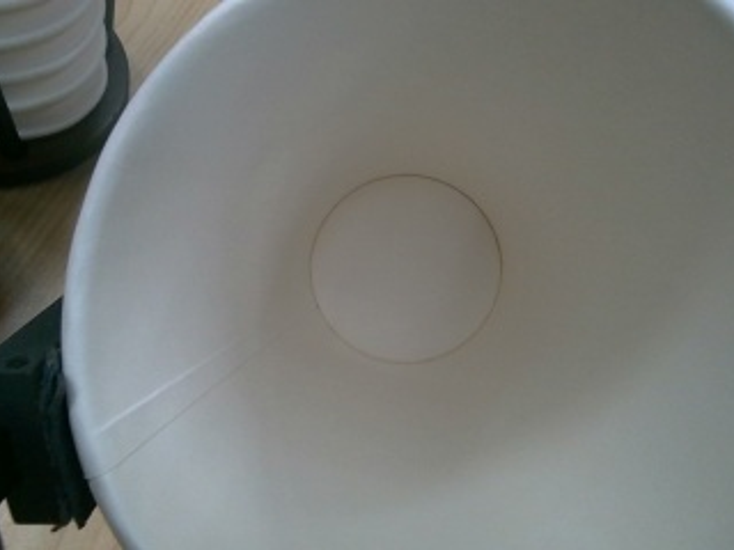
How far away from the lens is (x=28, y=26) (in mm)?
138

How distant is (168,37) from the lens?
0.236 m

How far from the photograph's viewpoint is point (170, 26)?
0.240 metres

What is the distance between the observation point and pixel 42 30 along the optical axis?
14.2cm

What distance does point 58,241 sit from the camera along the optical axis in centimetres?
17.7

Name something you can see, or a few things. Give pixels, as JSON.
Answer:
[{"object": "cup", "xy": [407, 269]}]

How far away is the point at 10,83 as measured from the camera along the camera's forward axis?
0.149m

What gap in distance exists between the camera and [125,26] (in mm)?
228

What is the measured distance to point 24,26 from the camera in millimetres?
137
